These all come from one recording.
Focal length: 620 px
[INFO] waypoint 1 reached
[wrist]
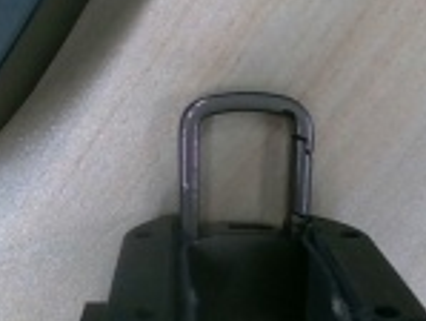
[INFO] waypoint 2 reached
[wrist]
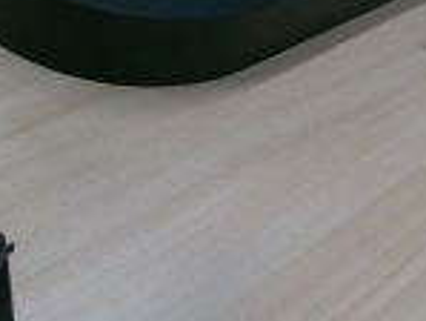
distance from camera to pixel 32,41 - 0.207 m
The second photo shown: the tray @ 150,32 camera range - 0.200 m
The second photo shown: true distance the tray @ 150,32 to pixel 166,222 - 0.060 m
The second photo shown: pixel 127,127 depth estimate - 0.205 m
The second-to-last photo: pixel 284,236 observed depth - 0.088 m
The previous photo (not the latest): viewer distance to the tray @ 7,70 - 0.077 m
